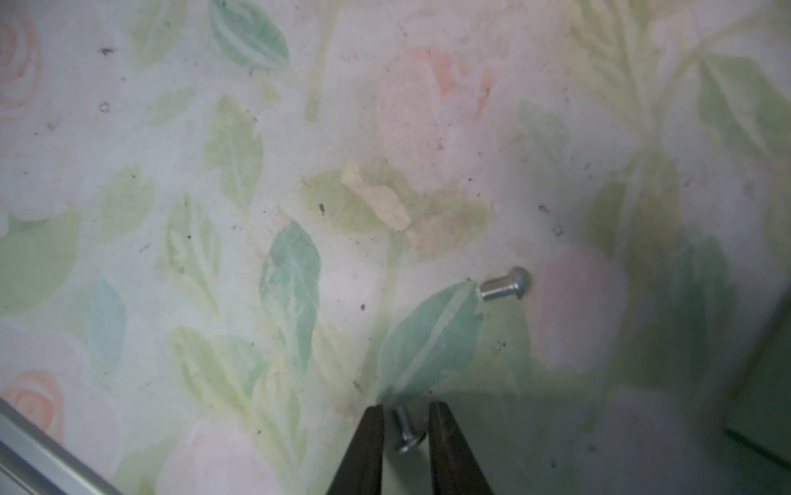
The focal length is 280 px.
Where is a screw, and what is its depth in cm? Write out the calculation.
Position in the image: (512, 284)
Endpoints: (483, 299), (530, 276)
Apparent size = sqrt((530 - 483)^2 + (299 - 276)^2) = 52 px
Actual size: about 1.7 cm
Distance from the camera = focal length * actual size / apparent size = 280 * 1.7 / 52 = 9.2 cm
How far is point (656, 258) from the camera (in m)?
0.091
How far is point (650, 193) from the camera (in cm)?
9.1
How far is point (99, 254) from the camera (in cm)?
10.8
